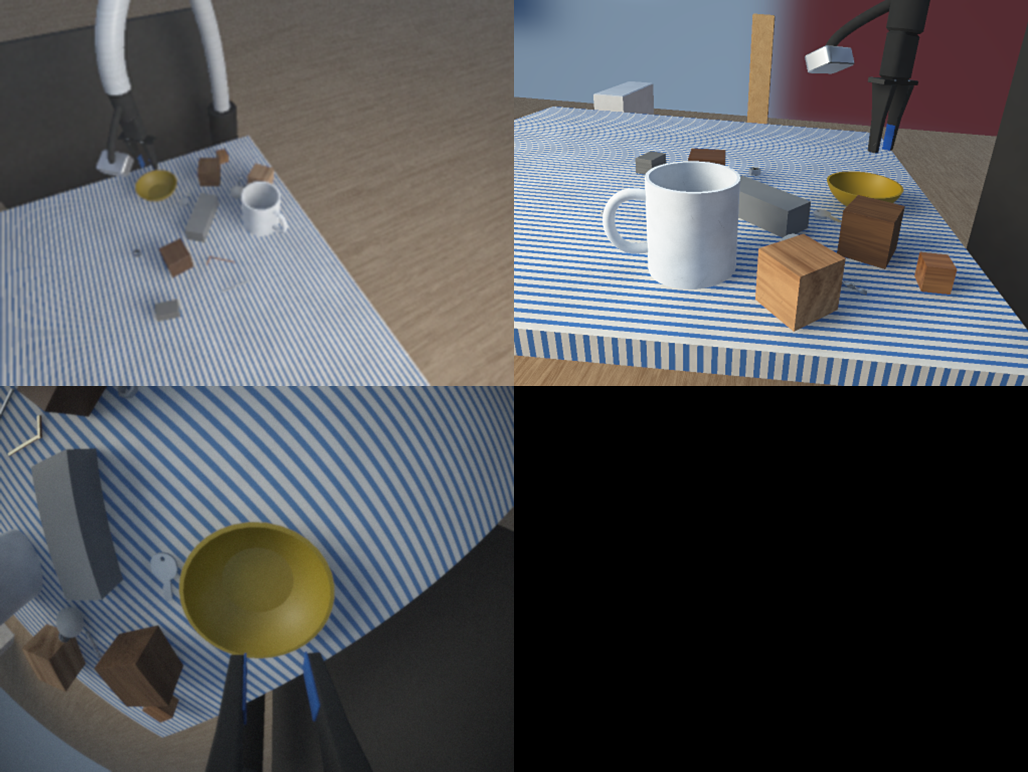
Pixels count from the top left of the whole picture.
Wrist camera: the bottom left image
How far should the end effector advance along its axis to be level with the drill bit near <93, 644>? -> 8.3 centimetres
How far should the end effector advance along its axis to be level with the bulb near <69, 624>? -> 6.3 centimetres
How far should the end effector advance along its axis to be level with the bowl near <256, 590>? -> 7.3 centimetres
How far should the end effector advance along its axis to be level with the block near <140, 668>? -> 3.3 centimetres
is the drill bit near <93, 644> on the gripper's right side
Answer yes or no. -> no
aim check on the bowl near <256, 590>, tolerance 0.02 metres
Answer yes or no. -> yes
